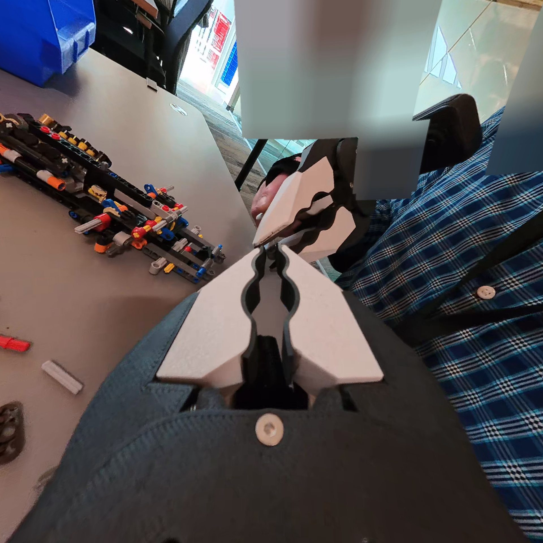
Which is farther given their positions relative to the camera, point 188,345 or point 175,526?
point 188,345

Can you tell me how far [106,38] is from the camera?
51.87 inches

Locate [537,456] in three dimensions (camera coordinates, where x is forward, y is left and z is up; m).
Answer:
(0.129, -0.150, -0.105)

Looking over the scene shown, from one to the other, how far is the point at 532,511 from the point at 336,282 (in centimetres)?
23.6

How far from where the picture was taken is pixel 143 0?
1010 mm

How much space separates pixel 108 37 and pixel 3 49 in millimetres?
1689

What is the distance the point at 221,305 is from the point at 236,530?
0.196 feet

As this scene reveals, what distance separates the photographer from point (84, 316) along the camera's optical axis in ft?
0.481

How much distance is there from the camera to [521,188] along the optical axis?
0.190 metres

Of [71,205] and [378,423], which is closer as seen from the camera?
[378,423]

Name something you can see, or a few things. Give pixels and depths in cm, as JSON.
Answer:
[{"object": "long half-built model", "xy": [97, 188], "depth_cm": 19.7}]

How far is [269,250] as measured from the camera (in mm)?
151

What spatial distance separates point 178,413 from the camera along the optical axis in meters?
0.055

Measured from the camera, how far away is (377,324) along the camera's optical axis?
0.262 ft

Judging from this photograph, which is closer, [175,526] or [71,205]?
[175,526]

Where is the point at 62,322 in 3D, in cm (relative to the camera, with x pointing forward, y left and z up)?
(13.8, 12.7, -3.1)

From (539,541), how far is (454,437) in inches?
6.30

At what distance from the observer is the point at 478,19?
2.523 meters
